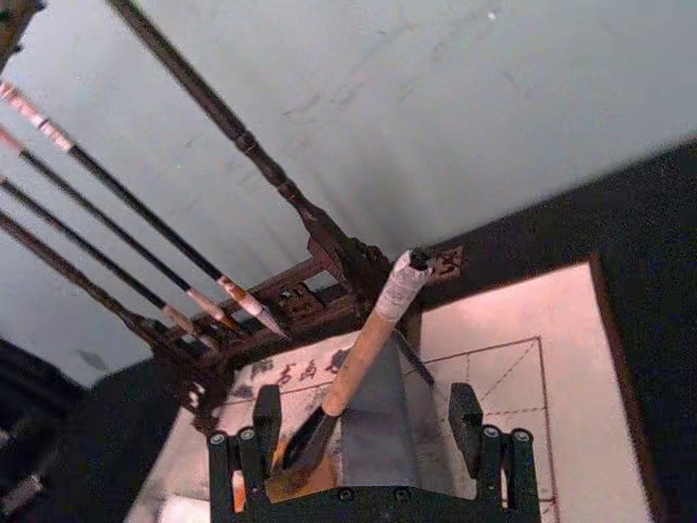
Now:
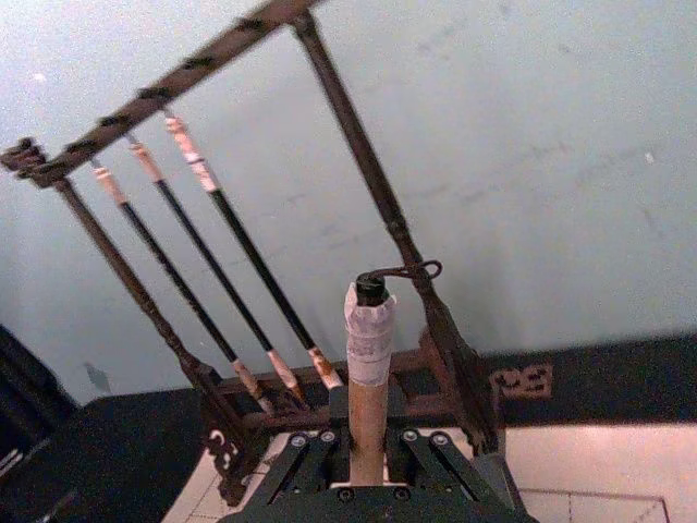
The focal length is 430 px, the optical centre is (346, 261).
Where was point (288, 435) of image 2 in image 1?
[250, 366]
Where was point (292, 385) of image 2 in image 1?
[220, 316]
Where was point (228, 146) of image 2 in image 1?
[110, 105]
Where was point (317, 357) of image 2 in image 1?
[228, 285]
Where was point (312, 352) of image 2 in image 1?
[220, 281]
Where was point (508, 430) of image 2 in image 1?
[423, 314]
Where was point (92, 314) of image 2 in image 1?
[62, 301]
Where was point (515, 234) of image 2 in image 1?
[397, 127]
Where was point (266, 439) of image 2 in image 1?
[231, 374]
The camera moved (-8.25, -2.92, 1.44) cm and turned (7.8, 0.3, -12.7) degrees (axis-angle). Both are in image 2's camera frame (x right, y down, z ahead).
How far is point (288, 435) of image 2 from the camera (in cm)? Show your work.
Same point in image 1: (250, 366)
Lens distortion: small
Corrected for the turn = (250, 366) rotated by (-7.8, -0.3, 12.7) degrees = (215, 405)
Shift in x = 215 − 288 = -73 px
Pixels from centre = 215 − 346 = -131 px
Depth = (focal length × move right − pixels from centre × move ahead) ÷ shift = (430 × (-8.25) − (-131) × 1.44) ÷ (-73) = (-3547.5 − (-188.64)) ÷ (-73) = -3358.86 ÷ (-73) = 46.0 cm
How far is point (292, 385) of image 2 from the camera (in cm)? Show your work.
Same point in image 1: (220, 316)
Lens distortion: small
Corrected for the turn = (220, 316) rotated by (-7.8, -0.3, 12.7) degrees = (199, 346)
Shift in x = 199 − 292 = -93 px
Pixels from centre = 199 − 346 = -147 px
Depth = (focal length × move right − pixels from centre × move ahead) ÷ shift = (430 × (-8.25) − (-147) × 1.44) ÷ (-93) = (-3547.5 − (-211.68)) ÷ (-93) = -3335.82 ÷ (-93) = 35.9 cm
